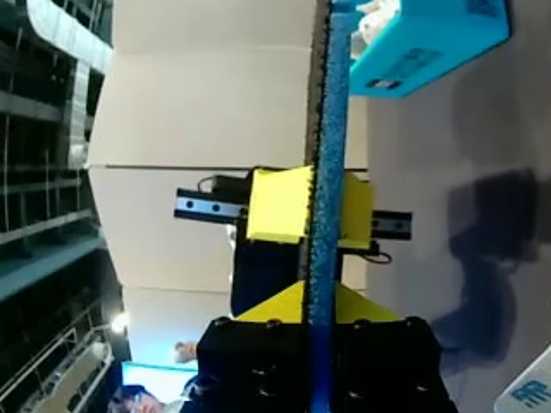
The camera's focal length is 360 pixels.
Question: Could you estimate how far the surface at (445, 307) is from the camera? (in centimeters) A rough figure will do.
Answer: About 50 centimeters.

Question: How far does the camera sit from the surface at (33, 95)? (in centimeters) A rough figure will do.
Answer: About 538 centimeters.

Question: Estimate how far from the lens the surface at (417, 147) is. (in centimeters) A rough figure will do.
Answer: About 60 centimeters.

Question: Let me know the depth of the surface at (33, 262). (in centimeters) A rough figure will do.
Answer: About 553 centimeters.

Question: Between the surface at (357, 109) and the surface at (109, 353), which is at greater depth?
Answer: The surface at (109, 353).

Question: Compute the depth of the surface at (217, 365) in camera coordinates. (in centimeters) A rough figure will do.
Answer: About 8 centimeters.

